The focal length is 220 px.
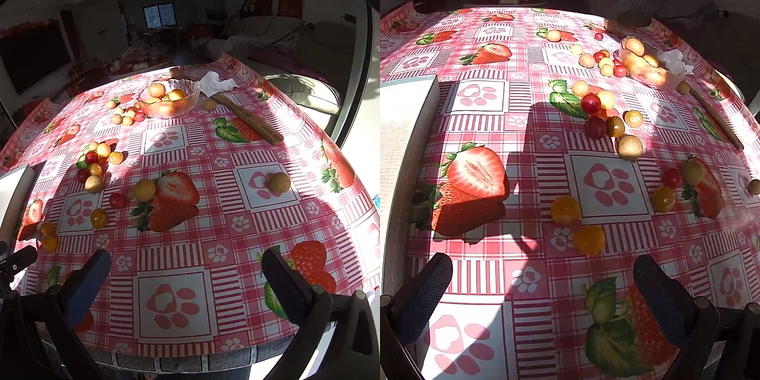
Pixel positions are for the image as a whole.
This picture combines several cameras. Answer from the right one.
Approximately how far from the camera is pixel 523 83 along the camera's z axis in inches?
9.44

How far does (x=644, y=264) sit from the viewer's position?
0.097 m

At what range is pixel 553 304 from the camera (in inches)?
5.04

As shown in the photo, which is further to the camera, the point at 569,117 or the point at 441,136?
the point at 569,117

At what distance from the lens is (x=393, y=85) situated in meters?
0.156

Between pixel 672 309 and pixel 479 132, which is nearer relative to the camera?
pixel 672 309

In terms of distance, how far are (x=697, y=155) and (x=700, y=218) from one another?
9.4 centimetres

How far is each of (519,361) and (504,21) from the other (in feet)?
1.883

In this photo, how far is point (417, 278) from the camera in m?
0.068

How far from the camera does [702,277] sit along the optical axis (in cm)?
16.2

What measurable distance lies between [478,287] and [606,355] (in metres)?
0.099

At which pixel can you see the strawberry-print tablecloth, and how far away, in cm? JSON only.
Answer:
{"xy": [610, 184], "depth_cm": 18.8}

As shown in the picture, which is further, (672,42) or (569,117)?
(672,42)

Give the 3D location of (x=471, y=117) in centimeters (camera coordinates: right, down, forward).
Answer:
(-9.6, -7.2, 19.1)

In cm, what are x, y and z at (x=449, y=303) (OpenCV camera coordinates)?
(-7.5, 7.3, 11.0)

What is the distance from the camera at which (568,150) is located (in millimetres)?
197

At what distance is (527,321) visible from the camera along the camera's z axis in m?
0.118

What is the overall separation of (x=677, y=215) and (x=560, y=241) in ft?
0.387
